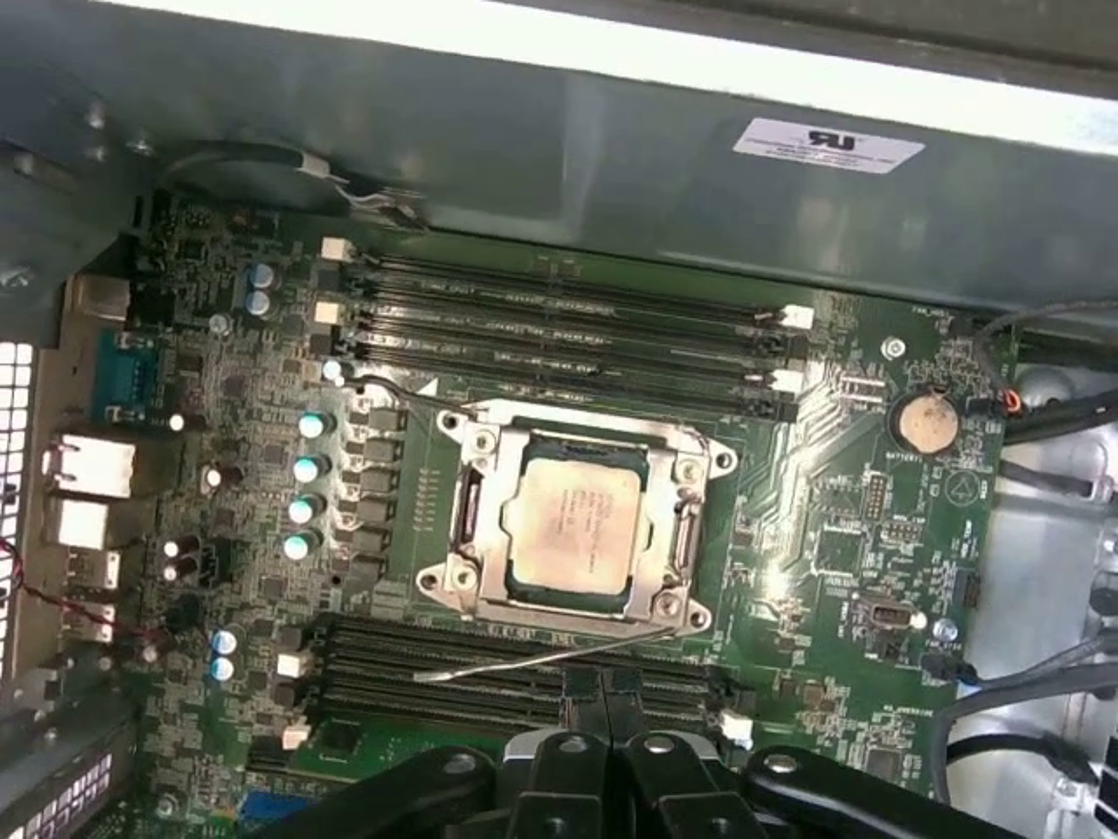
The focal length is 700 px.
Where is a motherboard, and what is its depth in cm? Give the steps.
Location: (463, 450)
Opposite edges: (153, 515), (990, 508)
Apparent span = √((990 − 153)² + (515 − 508)²) = 837 px
Real span ≈ 29.0 cm
Distance from the camera = focal length × real span / apparent span = 700 × 29.0 / 837 = 24.3 cm
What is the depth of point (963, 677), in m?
0.229
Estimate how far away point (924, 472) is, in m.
0.239
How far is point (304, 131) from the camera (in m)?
0.166
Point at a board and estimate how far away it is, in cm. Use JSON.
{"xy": [835, 523], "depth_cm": 24.0}
